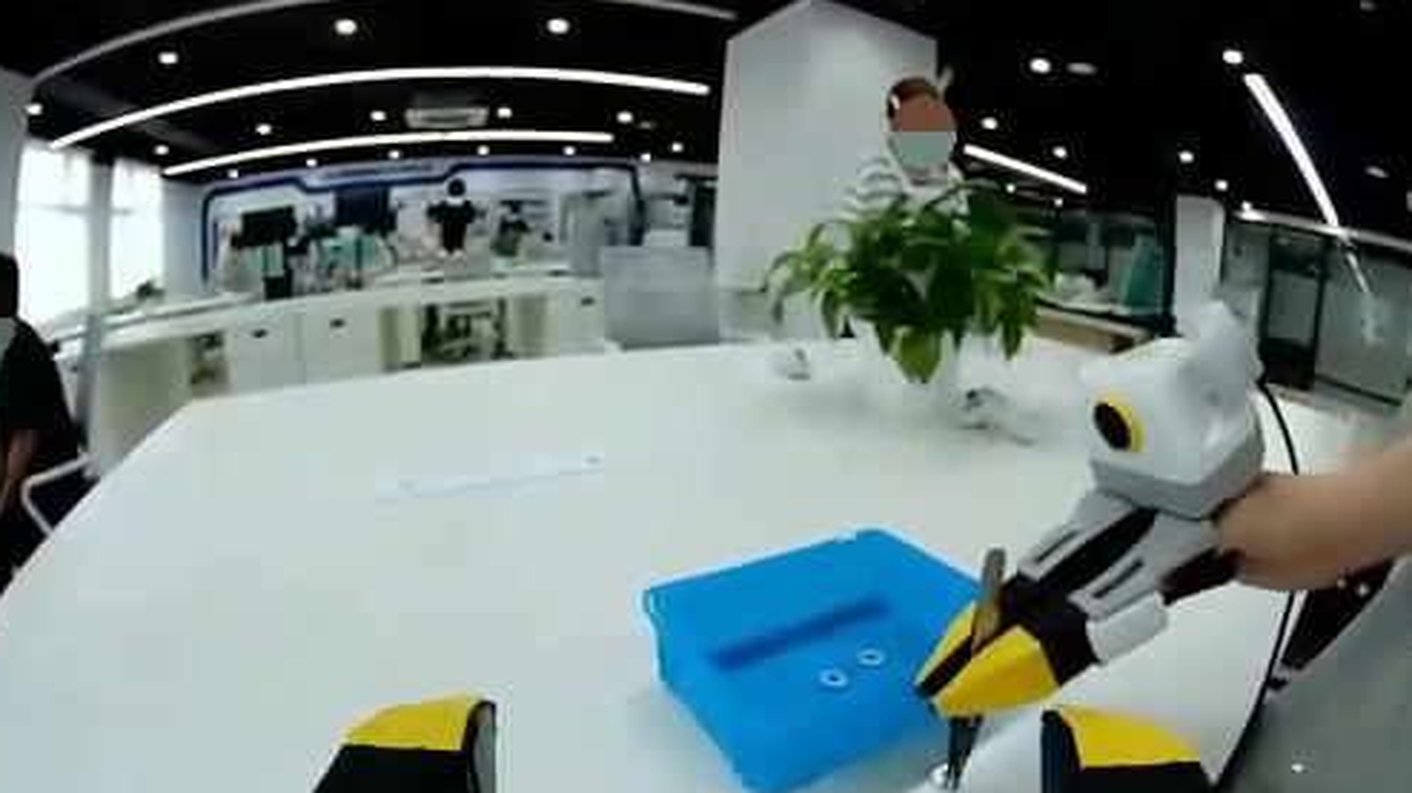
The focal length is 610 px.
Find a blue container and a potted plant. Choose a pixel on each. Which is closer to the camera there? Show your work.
Blue container: at (794, 654), depth ≈ 33.3 cm
Potted plant: at (935, 273), depth ≈ 71.5 cm
Depths: 33.3 < 71.5
Closer: blue container
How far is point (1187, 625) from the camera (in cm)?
35.3
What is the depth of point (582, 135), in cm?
474.8
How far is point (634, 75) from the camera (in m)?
4.342
